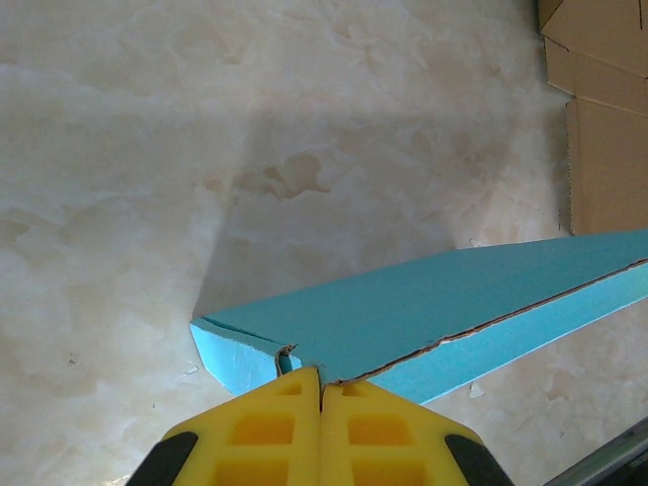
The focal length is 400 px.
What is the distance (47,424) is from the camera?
183mm

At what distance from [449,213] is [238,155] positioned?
0.167 metres

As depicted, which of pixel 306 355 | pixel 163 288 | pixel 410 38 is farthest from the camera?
pixel 410 38

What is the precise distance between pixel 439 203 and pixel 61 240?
246 millimetres

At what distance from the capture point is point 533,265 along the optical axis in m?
0.185

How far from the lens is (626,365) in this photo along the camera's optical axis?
0.407m

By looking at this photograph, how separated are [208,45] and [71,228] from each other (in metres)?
0.127

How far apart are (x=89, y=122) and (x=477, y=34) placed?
307 mm

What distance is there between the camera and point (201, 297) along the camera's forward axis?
0.718ft

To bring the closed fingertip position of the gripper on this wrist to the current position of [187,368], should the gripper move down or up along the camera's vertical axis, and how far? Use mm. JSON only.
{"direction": "down", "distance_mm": 31}

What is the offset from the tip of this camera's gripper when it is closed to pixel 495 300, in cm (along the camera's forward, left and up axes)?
(4.8, -6.3, 1.5)

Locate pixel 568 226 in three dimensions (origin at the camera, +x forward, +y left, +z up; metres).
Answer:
(0.376, -0.239, 0.019)

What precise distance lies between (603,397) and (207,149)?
1.412 feet

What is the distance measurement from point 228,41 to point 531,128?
277mm

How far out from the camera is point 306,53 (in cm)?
25.8

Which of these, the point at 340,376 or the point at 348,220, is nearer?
the point at 340,376

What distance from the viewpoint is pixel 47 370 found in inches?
7.26

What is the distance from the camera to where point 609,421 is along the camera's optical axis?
388 millimetres

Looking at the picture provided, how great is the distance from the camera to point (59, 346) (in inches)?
7.37

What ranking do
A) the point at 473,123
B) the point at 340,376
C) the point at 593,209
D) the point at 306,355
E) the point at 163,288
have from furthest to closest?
the point at 593,209 > the point at 473,123 > the point at 163,288 > the point at 306,355 > the point at 340,376

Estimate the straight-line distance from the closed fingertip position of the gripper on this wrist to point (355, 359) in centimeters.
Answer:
1.5

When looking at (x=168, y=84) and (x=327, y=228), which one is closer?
(x=168, y=84)

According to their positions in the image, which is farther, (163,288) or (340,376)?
(163,288)

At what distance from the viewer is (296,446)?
6.1 centimetres

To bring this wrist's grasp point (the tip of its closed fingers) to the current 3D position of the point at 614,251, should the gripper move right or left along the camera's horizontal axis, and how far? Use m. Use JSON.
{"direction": "right", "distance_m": 0.136}

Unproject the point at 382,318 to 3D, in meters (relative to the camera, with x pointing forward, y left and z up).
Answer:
(0.142, -0.023, -0.026)

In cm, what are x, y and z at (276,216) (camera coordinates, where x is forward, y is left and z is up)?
(24.2, 2.4, 1.8)
